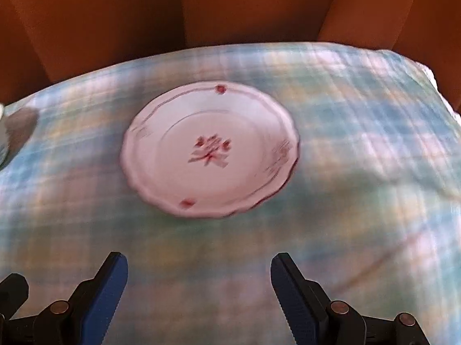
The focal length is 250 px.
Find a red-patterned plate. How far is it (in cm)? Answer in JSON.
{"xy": [213, 149], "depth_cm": 26.1}
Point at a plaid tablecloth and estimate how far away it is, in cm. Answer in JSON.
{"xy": [384, 174], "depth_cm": 22.5}
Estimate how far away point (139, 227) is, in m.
0.23
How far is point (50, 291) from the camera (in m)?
0.21
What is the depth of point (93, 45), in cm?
33.8
